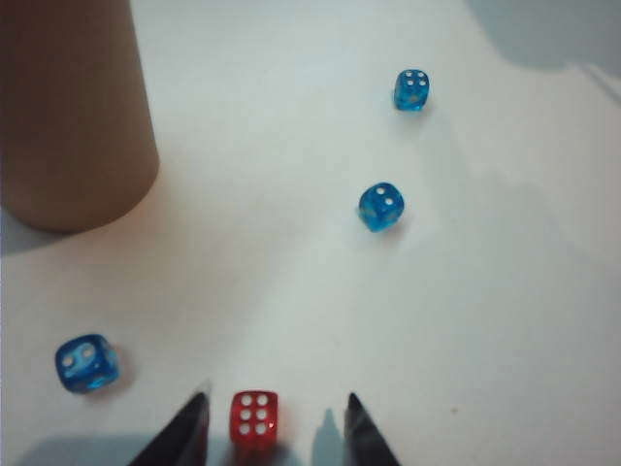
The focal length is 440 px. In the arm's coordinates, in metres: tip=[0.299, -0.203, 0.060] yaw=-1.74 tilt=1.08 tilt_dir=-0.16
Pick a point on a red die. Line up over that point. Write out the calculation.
Red die: at (254, 418)
Where the gripper would land: (282, 425)
Gap right in the picture ≈ -0.006 m
Gap up in the picture ≈ 0.001 m
Picture right, in the arm's axes = (cos(yaw), sin(yaw)) = (cos(-1.74), sin(-1.74)) = (-0.168, -0.986)
Picture up, in the arm's axes = (-sin(yaw), cos(yaw)) = (0.986, -0.168)
Move = gap right · picture right + gap up · picture up = -0.006 · (-0.168, -0.986) + 0.001 · (0.986, -0.168) = (0.002, 0.006) m
New position = tip + move = (0.299, -0.203) + (0.002, 0.006) = (0.301, -0.197) m
Distance to move = √(0.002² + 0.006²) = 0.006 m
Lined up already (within 0.02 m)? 0.006 < 0.02, so yes
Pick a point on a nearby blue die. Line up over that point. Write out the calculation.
Nearby blue die: at (88, 362)
Where the gripper would land: (282, 425)
Gap right in the picture ≈ -0.050 m
Gap up in the picture ≈ 0.013 m
Picture right, in the arm's axes = (cos(yaw), sin(yaw)) = (cos(-1.74), sin(-1.74)) = (-0.168, -0.986)
Picture up, in the arm's axes = (-sin(yaw), cos(yaw)) = (0.986, -0.168)
Move = gap right · picture right + gap up · picture up = -0.050 · (-0.168, -0.986) + 0.013 · (0.986, -0.168) = (0.021, 0.047) m
New position = tip + move = (0.299, -0.203) + (0.021, 0.047) = (0.320, -0.156) m
Distance to move = √(0.021² + 0.047²) = 0.051 m
Lined up already (within 0.02 m)? 0.051 ≥ 0.02, so no
